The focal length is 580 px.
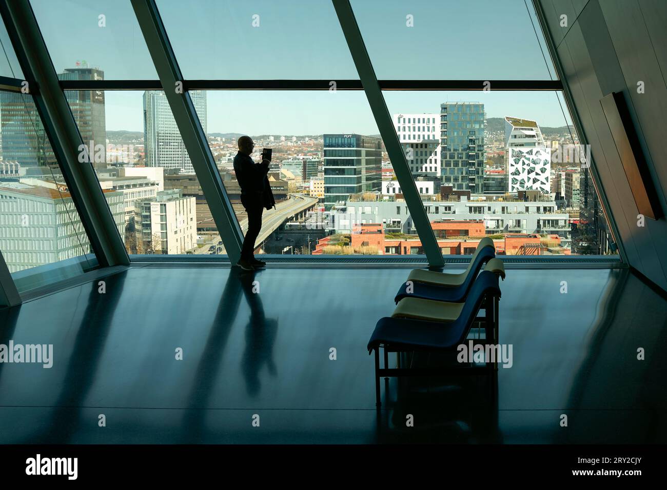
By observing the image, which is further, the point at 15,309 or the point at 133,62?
the point at 133,62

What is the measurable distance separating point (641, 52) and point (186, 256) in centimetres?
618

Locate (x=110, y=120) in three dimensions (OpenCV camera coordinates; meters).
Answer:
(-3.09, -1.73, 8.02)

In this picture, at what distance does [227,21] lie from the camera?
7742 millimetres

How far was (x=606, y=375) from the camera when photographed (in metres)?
3.80

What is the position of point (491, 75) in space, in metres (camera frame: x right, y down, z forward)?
(2.05, -2.21, 7.49)

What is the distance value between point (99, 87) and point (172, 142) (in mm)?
1214

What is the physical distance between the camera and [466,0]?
24.4 ft

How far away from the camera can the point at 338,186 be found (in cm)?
812

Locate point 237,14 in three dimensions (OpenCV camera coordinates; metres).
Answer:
(-1.29, -3.08, 7.71)

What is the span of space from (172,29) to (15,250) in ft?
11.4

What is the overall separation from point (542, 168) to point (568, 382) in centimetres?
459

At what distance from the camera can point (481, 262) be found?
4699 mm

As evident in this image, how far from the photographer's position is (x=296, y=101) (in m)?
7.86

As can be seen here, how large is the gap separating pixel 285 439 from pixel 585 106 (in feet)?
18.9

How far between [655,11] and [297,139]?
182 inches

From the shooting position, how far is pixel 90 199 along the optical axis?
26.5ft

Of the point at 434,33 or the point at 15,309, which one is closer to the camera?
the point at 15,309

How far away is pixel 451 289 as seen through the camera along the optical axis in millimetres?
5016

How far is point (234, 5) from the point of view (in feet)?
25.2

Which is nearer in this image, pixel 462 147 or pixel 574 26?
pixel 574 26
